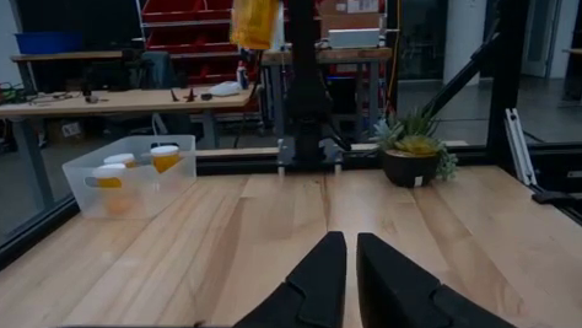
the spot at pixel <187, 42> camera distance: 3672mm.
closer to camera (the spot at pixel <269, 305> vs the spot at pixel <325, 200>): The spot at pixel <269, 305>.
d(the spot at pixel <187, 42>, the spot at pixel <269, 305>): 3879mm.
